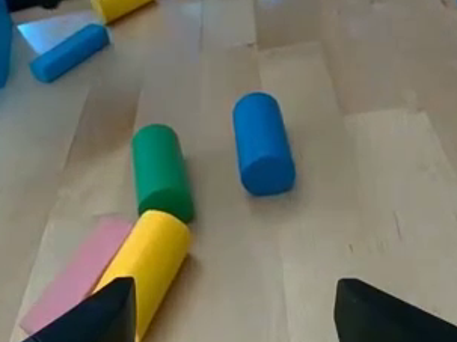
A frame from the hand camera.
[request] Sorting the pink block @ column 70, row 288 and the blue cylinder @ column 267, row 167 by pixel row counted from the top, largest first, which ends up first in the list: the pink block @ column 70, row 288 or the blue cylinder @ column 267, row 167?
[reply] the pink block
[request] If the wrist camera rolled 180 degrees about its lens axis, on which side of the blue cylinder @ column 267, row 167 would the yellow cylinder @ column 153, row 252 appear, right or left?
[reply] right
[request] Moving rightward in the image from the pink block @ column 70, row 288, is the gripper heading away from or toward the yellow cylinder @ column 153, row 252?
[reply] toward
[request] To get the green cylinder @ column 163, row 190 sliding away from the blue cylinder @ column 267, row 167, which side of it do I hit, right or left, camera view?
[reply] right
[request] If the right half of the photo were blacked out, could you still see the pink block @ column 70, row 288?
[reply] yes
